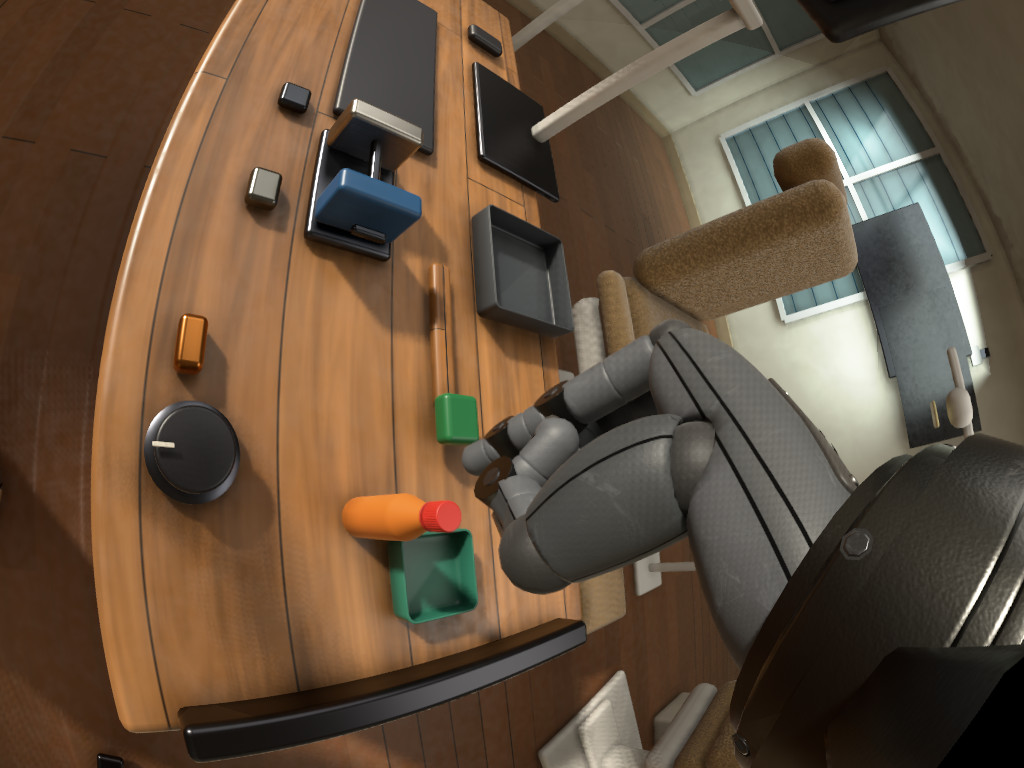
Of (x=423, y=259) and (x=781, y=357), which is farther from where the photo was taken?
(x=781, y=357)

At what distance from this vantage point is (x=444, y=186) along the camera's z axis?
68.4 cm

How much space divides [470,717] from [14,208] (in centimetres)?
226.6

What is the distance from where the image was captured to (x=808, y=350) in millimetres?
3736

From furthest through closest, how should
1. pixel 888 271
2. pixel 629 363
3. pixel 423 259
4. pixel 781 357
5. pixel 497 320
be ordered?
pixel 781 357 → pixel 888 271 → pixel 497 320 → pixel 423 259 → pixel 629 363

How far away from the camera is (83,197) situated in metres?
0.877

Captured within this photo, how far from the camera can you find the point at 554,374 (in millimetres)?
769

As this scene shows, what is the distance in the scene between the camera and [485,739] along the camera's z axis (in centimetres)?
143.7

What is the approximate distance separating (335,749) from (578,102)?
71.97 inches

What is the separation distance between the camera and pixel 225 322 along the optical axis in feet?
1.332

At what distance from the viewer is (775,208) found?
1069 millimetres

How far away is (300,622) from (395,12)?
98.7 centimetres

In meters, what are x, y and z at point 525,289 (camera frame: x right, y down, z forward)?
(0.022, -0.156, 0.761)

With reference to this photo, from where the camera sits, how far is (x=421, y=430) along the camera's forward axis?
1.819ft

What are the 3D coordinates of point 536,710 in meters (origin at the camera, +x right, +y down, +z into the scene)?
(0.105, 1.393, 1.649)

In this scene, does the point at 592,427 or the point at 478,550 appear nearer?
the point at 592,427

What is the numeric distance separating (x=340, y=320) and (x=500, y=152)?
0.485 metres

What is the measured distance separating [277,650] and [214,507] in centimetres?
15.2

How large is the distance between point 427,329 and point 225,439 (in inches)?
12.14

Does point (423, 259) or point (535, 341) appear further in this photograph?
point (535, 341)

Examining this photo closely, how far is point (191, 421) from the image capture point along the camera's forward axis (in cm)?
32.9

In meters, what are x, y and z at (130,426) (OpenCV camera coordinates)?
(-0.340, 0.038, 0.317)

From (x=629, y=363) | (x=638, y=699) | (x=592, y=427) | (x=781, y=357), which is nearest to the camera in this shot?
(x=629, y=363)
